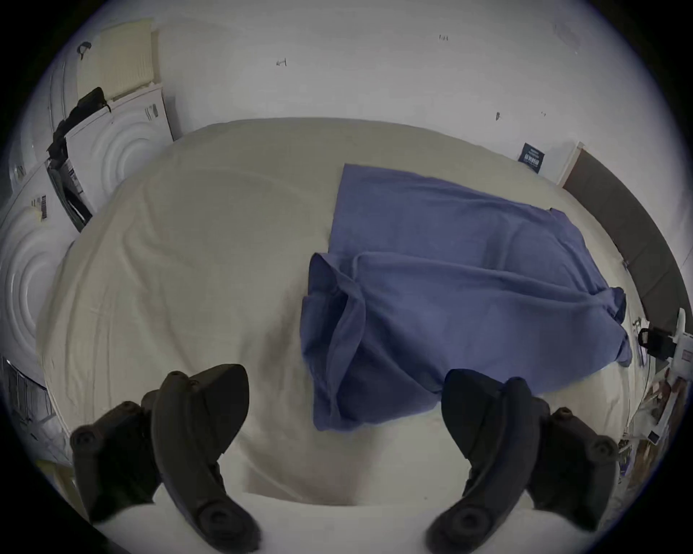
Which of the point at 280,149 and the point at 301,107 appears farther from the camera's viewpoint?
the point at 301,107

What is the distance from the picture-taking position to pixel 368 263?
187mm

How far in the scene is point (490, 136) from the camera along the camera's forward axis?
2.147ft

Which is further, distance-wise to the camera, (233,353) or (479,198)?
(479,198)

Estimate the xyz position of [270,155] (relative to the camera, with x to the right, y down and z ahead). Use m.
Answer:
(-0.158, -0.251, 0.353)

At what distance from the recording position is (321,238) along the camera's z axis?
0.213m

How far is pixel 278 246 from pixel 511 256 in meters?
0.294

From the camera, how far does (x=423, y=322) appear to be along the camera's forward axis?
0.541ft

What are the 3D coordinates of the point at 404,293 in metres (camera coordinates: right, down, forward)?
(0.051, 0.014, 0.178)

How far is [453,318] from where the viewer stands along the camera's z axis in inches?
6.74

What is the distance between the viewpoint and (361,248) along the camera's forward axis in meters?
0.204

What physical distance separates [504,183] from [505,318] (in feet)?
1.482

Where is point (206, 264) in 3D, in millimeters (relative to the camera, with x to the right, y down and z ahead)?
(-148, -14, 184)

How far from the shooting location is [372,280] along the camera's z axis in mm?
181

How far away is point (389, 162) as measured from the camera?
14.03 inches

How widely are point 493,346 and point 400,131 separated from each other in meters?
0.709

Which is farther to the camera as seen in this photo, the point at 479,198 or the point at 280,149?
the point at 280,149

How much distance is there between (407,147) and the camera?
0.443 meters

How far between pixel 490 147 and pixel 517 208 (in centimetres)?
75.0

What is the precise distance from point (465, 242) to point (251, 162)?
39.6 centimetres

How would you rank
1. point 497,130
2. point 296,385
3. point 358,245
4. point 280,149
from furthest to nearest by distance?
1. point 497,130
2. point 280,149
3. point 358,245
4. point 296,385

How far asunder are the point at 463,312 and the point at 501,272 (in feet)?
0.247

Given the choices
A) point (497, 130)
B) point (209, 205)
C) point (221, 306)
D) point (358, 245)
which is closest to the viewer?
point (221, 306)
